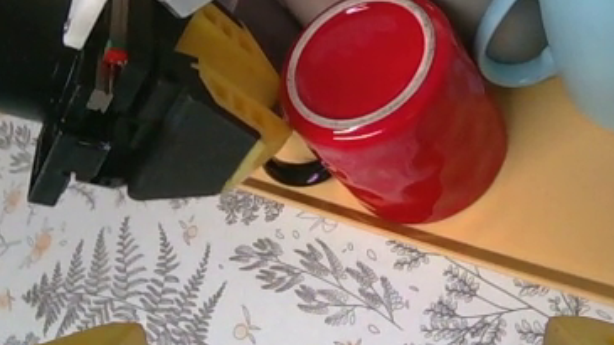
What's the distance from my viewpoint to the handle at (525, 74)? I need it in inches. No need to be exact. 13 in.
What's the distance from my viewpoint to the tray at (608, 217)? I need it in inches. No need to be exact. 11 in.
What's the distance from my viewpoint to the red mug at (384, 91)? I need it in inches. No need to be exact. 11 in.
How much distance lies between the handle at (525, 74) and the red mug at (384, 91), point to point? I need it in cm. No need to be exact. 9 cm.
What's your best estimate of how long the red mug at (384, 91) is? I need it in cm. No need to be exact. 11 cm.
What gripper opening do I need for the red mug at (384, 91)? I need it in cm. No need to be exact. 8 cm.
